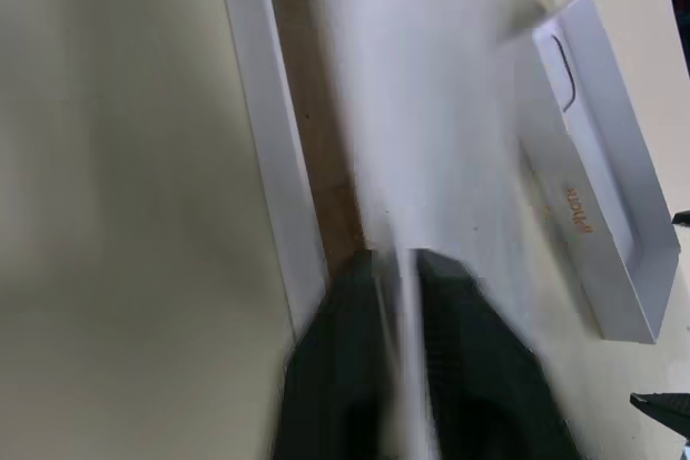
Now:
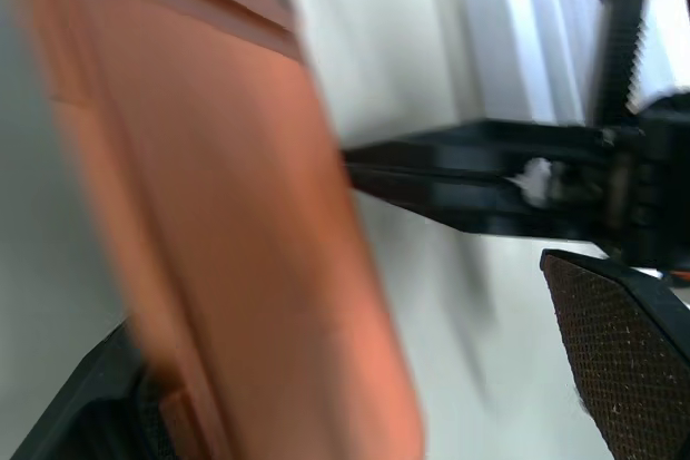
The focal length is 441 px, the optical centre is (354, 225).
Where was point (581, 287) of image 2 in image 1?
on the gripper
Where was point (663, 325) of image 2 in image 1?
on the gripper
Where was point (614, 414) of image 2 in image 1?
on the gripper
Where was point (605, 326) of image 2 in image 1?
on the gripper
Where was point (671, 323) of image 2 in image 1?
on the gripper
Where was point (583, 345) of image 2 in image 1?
on the gripper
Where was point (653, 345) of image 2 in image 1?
on the gripper
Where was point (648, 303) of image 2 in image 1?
on the gripper
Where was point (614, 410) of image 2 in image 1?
on the gripper
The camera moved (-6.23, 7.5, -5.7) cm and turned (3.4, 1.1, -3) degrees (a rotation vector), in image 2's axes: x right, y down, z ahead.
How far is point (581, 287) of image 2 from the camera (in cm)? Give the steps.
Match in image 1: it moves with the camera, so can't triangulate
Depth: about 8.5 cm
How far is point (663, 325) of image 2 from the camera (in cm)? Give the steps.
Match in image 1: it moves with the camera, so can't triangulate
Depth: about 6.3 cm
